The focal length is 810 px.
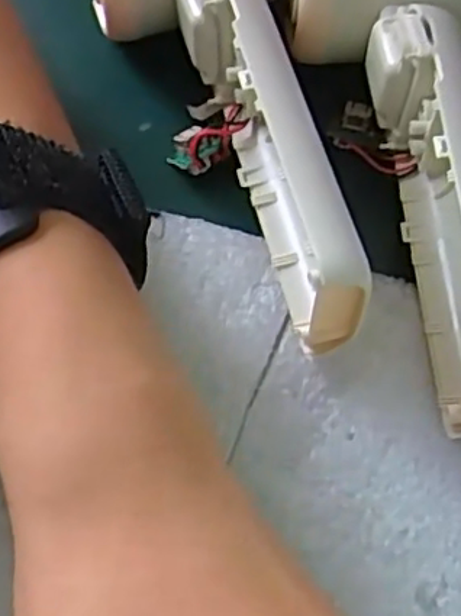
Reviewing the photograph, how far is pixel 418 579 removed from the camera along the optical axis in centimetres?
18.8

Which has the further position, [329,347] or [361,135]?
[361,135]

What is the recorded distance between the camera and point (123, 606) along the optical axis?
0.122 metres

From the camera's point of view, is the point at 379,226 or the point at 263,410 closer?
the point at 263,410

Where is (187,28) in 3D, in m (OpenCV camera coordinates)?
(-0.012, -0.076, 0.219)

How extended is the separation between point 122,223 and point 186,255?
0.151 feet

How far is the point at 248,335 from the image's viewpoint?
210mm

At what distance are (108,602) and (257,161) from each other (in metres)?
0.136

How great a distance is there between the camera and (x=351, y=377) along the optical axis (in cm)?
20.4

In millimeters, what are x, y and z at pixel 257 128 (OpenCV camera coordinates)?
(8, -51, 229)

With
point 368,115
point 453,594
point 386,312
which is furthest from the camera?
point 368,115

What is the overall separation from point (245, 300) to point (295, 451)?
0.042 meters

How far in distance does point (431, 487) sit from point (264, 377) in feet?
0.158

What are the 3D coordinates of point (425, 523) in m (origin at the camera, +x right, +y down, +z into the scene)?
(0.046, 0.051, 0.191)

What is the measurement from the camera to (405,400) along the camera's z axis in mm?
202

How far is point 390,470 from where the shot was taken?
0.644 feet

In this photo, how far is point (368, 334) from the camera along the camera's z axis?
0.209m

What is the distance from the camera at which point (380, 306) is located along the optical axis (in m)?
0.213

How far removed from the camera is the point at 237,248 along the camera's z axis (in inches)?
8.71

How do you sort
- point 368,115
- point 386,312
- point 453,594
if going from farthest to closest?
point 368,115
point 386,312
point 453,594

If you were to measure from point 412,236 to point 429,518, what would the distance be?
75 millimetres

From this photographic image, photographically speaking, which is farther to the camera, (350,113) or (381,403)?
(350,113)

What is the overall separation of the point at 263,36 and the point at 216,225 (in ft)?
0.173
